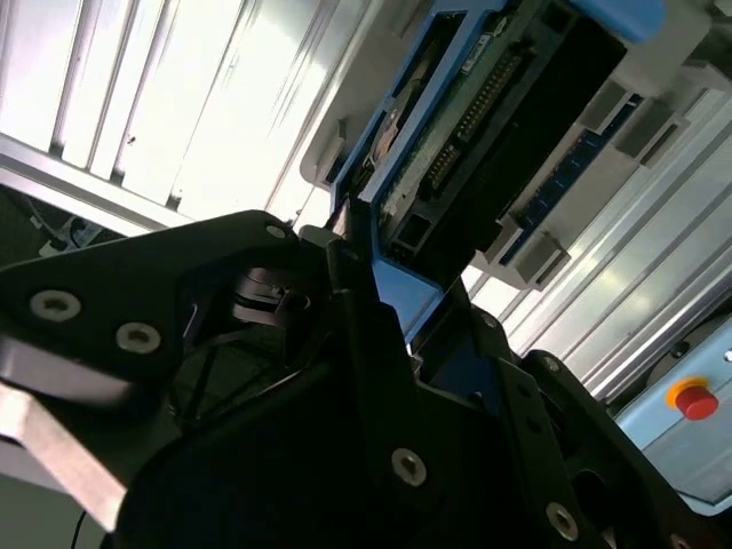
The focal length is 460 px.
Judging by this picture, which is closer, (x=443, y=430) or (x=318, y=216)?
(x=443, y=430)

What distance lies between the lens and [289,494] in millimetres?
63

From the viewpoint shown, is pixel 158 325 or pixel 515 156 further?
pixel 515 156

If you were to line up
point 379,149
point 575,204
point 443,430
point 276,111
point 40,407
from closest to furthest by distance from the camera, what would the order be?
point 40,407, point 443,430, point 379,149, point 276,111, point 575,204

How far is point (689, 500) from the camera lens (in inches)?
19.39

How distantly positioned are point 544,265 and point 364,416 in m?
0.294

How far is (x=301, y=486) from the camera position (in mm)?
64

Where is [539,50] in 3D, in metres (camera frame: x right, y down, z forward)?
(0.042, -0.052, 0.107)

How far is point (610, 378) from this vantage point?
0.438m

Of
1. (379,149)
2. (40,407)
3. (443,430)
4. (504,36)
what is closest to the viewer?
(40,407)

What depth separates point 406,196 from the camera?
0.134 m

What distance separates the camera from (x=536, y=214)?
0.314 meters

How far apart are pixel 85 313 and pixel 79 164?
0.966 ft

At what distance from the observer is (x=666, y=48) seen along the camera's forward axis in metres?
0.152

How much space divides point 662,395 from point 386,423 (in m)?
0.419

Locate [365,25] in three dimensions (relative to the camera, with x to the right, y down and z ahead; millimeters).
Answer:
(1, -149, 272)

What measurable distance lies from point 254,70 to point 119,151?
110 mm

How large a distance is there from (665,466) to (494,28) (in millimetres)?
503

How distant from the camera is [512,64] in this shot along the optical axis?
110 mm

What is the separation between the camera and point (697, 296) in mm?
392

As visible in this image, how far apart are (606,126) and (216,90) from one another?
0.248 m

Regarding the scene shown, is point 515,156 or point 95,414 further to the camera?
point 515,156

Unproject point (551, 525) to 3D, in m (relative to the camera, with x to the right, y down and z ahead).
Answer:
(0.029, 0.039, 0.069)
